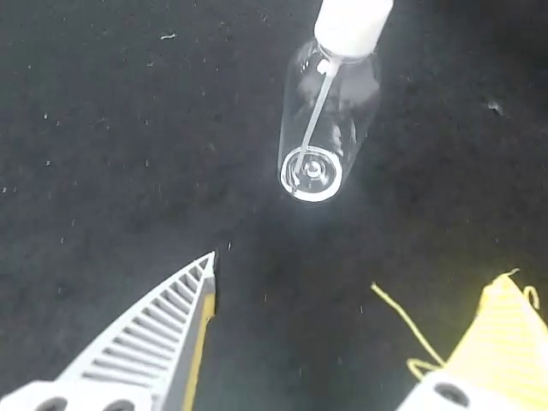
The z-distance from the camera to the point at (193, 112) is 10.1 in.
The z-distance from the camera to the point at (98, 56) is 11.0 in.
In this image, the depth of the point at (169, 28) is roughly 11.4 in.
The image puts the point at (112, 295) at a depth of 8.2 in.
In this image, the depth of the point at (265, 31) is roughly 11.3 in.
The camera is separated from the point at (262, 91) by 10.4 in.
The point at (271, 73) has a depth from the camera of 10.6 in.
